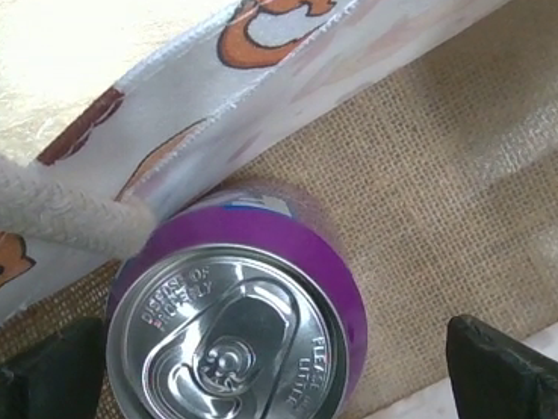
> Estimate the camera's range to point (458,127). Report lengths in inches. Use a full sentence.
The camera is separated from point (458,127) by 9.1 inches.
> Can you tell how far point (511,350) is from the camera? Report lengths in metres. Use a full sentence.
Measured from the camera, point (511,350) is 0.113 metres away.
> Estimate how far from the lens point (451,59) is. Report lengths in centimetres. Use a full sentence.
The distance from the camera to point (451,59) is 22.8 centimetres.
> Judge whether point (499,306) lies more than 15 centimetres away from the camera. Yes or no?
Yes.
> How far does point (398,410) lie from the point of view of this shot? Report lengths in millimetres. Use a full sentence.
The camera sees point (398,410) at a depth of 230 millimetres.
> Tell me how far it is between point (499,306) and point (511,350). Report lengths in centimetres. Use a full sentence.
Between point (499,306) and point (511,350), the distance is 13.0 centimetres.
